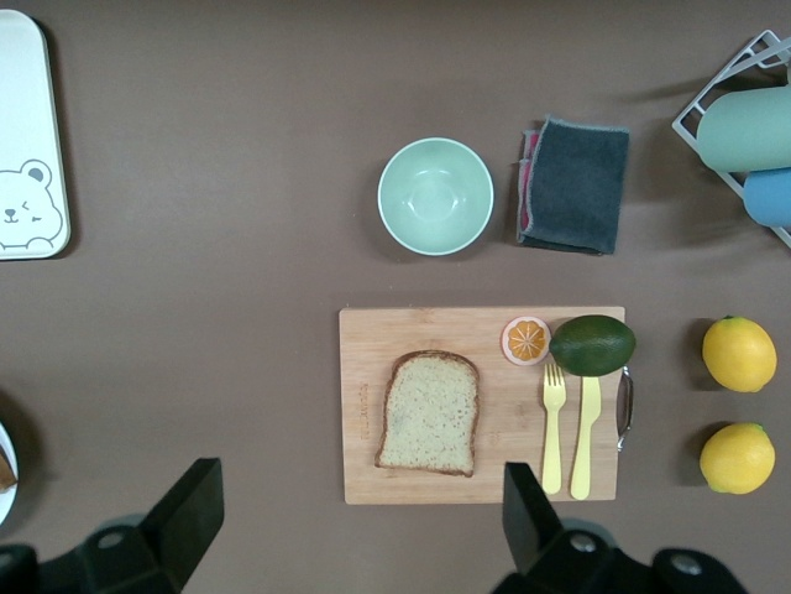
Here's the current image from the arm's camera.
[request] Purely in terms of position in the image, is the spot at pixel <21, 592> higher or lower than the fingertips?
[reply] lower
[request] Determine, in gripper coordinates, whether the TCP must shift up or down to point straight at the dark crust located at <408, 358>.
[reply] down
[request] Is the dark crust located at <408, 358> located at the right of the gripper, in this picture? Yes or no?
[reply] yes
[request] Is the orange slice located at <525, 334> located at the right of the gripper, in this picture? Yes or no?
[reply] yes
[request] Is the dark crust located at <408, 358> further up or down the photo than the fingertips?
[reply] up
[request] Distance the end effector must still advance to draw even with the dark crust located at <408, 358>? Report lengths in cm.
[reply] 37.8 cm
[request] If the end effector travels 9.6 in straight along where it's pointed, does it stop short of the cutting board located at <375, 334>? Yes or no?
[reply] yes
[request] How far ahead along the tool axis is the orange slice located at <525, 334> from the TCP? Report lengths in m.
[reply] 0.382 m
